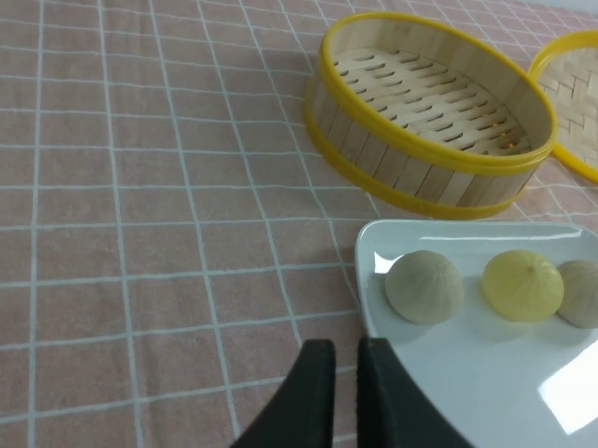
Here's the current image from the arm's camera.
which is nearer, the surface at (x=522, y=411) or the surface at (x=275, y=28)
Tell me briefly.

Looks like the surface at (x=522, y=411).

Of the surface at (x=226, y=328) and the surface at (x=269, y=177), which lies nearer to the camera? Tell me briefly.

The surface at (x=226, y=328) is the nearer one.

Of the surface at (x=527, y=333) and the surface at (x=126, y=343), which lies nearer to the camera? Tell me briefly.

The closer one is the surface at (x=126, y=343).

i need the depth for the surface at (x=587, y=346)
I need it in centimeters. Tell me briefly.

It's roughly 40.1 cm from the lens.

